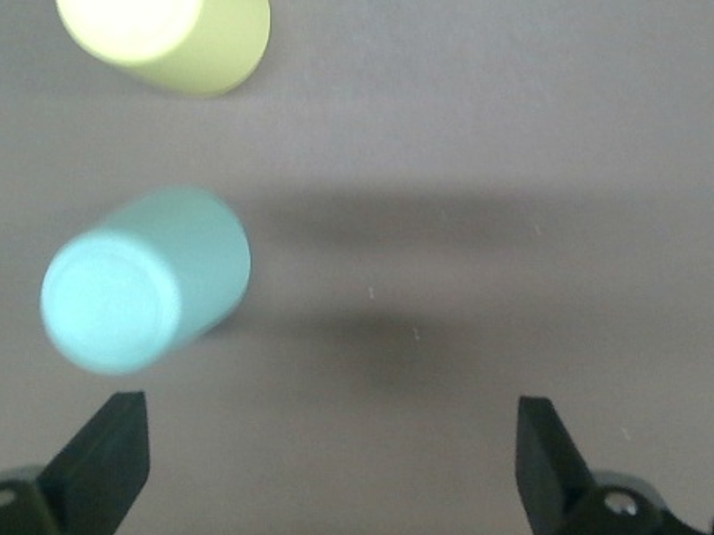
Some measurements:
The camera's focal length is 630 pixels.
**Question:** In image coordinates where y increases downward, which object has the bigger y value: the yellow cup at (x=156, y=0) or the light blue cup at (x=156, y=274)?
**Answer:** the light blue cup

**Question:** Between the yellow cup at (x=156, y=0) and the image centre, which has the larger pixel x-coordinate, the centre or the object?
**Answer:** the centre

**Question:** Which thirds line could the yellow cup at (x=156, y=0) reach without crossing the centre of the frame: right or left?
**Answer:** left

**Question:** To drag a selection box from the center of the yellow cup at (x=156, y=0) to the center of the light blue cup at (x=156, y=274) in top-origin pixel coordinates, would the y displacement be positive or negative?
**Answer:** positive

